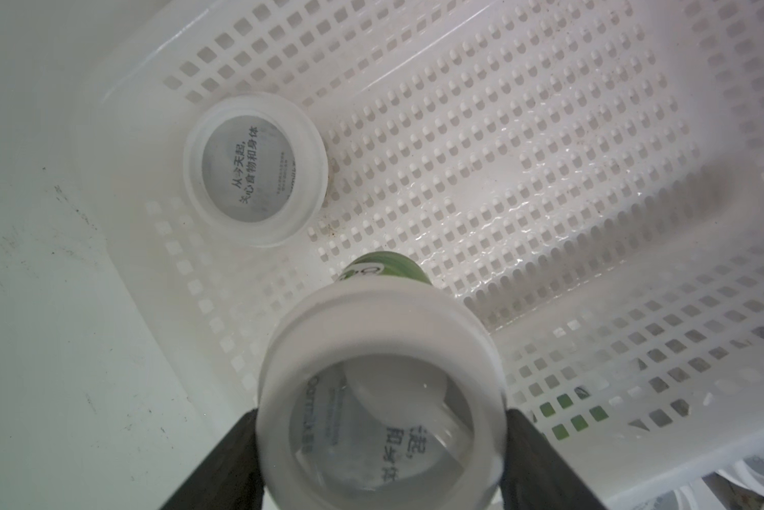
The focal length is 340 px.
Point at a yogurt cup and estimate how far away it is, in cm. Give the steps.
Position in the image: (427, 443)
Edges: (258, 399), (504, 394)
Apparent span = sqrt((504 - 258)**2 + (399 - 394)**2) = 246 px
True span ~ 5.8 cm
Depth = focal length * true span / apparent span = 340 * 5.8 / 246 = 8.0 cm
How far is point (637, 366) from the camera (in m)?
0.18
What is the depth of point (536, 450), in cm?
7.5
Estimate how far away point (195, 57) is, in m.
0.15
